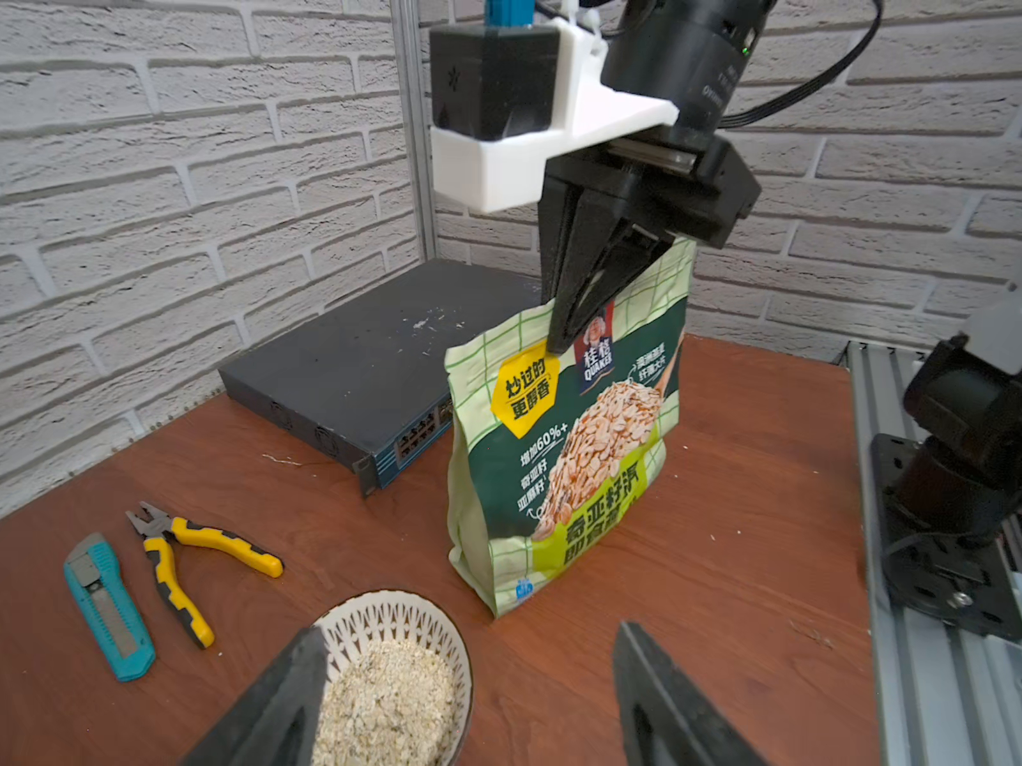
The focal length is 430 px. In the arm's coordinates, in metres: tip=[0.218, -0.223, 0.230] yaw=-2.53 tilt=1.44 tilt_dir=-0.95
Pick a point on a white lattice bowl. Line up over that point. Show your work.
White lattice bowl: at (382, 615)
Going straight down, the gripper lands: below the image
Gap right in the image ≈ -0.073 m
Gap up in the image ≈ 0.110 m
Image right, in the arm's axes = (cos(yaw), sin(yaw)) = (cos(-2.53), sin(-2.53)) = (-0.819, -0.574)
Image up, in the arm's axes = (-sin(yaw), cos(yaw)) = (0.574, -0.819)
Move = gap right × image right + gap up × image up = -0.073 × (-0.819, -0.574) + 0.110 × (0.574, -0.819) = (0.123, -0.048) m
Target = tip + move = (0.218, -0.223) + (0.123, -0.048) = (0.341, -0.271) m
Length of the move = √(0.123² + (-0.048)²) = 0.132 m
Lined up to begin with (within 0.02 m)? 0.132 ≥ 0.02, so no
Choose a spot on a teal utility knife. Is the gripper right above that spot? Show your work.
Teal utility knife: at (92, 567)
Going straight down, the gripper lands: below the image
Gap right in the image ≈ -0.338 m
Gap up in the image ≈ 0.175 m
Image right, in the arm's axes = (cos(yaw), sin(yaw)) = (cos(-2.53), sin(-2.53)) = (-0.819, -0.574)
Image up, in the arm's axes = (-sin(yaw), cos(yaw)) = (0.574, -0.819)
Move = gap right × image right + gap up × image up = -0.338 × (-0.819, -0.574) + 0.175 × (0.574, -0.819) = (0.377, 0.051) m
Target = tip + move = (0.218, -0.223) + (0.377, 0.051) = (0.595, -0.172) m
Length of the move = √(0.377² + 0.051²) = 0.380 m
Lined up (within 0.02 m)? 0.380 ≥ 0.02, so no
